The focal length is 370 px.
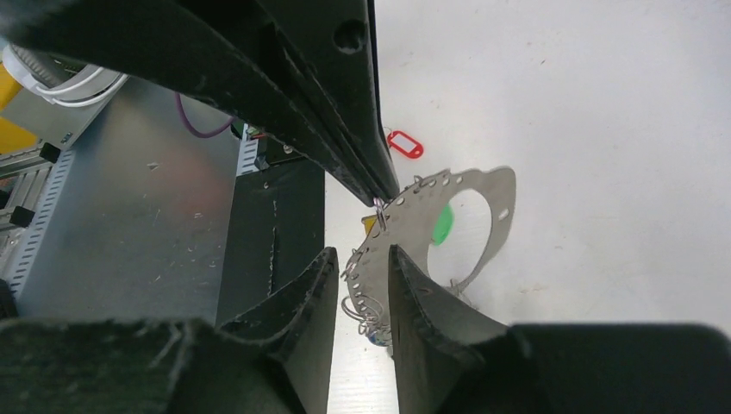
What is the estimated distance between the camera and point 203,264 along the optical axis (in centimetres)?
44.1

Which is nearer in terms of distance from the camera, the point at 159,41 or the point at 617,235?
the point at 159,41

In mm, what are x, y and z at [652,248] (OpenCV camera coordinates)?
(242, 32, 310)

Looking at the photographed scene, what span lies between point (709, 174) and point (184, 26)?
422 millimetres

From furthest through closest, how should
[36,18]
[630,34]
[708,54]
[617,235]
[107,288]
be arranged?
[107,288], [630,34], [708,54], [617,235], [36,18]

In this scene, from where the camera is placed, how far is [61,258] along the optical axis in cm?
52.1

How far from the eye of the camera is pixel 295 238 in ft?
1.376

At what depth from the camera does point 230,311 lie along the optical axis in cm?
40.2

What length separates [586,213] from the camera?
339mm

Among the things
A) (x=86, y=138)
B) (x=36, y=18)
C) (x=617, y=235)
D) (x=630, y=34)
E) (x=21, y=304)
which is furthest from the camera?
(x=86, y=138)

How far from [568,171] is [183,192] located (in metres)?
0.471

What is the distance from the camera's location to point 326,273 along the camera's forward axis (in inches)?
4.36

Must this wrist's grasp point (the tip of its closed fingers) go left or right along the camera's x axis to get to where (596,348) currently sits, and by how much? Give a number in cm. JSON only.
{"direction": "right", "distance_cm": 2.1}

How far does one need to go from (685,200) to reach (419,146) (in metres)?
0.249

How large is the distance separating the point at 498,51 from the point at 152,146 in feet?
1.700

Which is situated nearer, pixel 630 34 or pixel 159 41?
pixel 159 41

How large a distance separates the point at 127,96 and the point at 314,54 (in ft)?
2.402

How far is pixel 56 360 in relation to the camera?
0.102 feet

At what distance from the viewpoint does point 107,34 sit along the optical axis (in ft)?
0.226

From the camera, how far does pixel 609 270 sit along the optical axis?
31.2 cm

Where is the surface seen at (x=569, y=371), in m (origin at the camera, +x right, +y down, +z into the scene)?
(0.017, 0.013, 0.030)

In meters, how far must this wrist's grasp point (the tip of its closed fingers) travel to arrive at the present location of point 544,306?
0.234

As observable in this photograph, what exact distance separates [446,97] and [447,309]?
1.318 feet

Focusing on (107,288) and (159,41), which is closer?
(159,41)

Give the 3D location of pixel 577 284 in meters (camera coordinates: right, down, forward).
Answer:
(0.180, 0.063, 0.315)

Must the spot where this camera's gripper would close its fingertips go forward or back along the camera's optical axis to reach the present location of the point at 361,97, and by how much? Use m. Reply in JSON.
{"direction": "back", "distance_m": 0.052}

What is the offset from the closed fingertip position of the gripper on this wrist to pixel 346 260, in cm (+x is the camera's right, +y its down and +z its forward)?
(-2.0, 3.4, 24.0)
